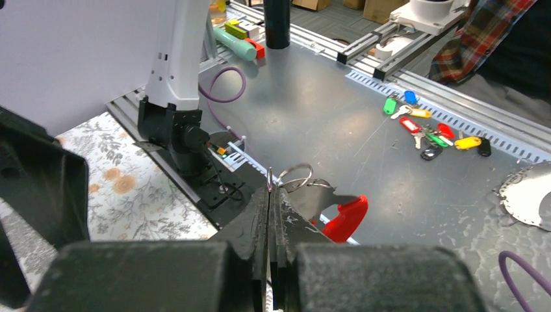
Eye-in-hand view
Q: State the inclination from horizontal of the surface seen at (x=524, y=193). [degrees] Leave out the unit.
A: 2
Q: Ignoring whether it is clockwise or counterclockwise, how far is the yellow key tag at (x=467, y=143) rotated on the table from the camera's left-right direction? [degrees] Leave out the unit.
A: 13
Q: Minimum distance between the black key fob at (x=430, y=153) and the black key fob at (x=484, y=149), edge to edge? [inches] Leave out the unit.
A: 2.5
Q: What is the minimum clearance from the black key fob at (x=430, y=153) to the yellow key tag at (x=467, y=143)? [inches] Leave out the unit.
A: 1.2
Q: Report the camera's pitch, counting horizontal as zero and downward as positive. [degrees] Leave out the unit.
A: 49
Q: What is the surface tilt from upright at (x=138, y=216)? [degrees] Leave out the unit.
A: 90
